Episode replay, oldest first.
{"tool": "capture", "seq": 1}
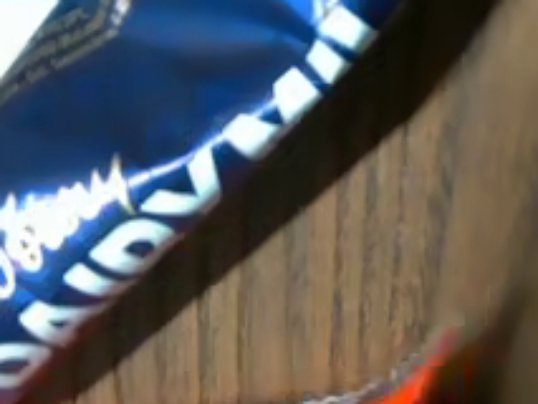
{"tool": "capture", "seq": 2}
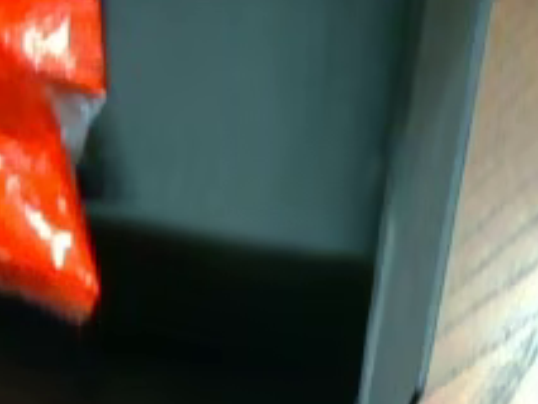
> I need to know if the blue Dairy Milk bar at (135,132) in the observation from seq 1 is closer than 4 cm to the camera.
No.
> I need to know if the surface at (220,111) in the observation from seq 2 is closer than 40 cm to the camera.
Yes.
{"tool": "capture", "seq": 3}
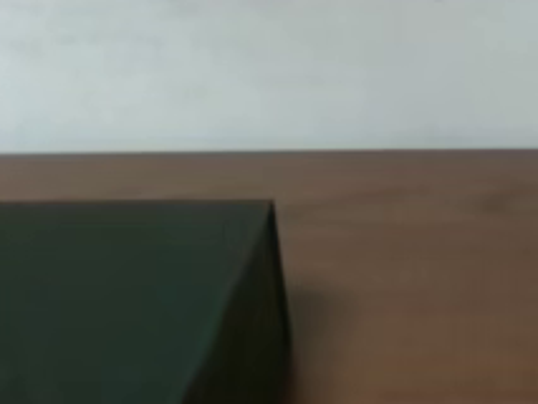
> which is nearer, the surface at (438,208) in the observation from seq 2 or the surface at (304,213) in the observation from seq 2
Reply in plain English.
Pretty sure it's the surface at (438,208) in the observation from seq 2.
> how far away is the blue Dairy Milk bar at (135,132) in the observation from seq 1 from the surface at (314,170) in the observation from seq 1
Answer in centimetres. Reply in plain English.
The distance is about 2.9 cm.
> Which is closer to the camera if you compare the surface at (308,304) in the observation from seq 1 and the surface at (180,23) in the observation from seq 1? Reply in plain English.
It's the surface at (180,23) in the observation from seq 1.
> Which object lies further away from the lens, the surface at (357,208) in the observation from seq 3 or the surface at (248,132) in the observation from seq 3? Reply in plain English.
The surface at (248,132) in the observation from seq 3 is further.
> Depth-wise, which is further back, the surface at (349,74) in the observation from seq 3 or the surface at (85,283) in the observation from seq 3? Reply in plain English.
The surface at (349,74) in the observation from seq 3 is deeper.
